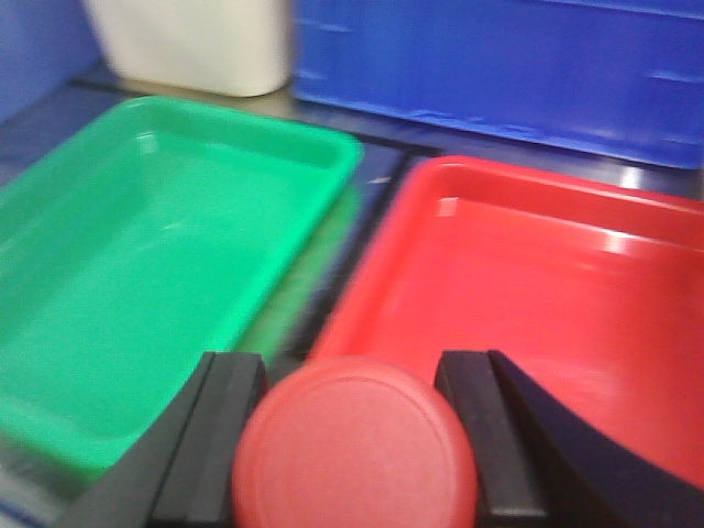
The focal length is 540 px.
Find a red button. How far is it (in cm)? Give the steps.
Pixel: (354, 451)
Edge pixels: (241, 442), (468, 442)
Apparent size = 468 - 241 = 227 px
True size ~ 3.5 cm
Depth = focal length * true size / apparent size = 540 * 3.5 / 227 = 8.3 cm
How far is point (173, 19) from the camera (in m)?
0.56
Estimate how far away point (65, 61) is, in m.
0.64
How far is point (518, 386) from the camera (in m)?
0.10
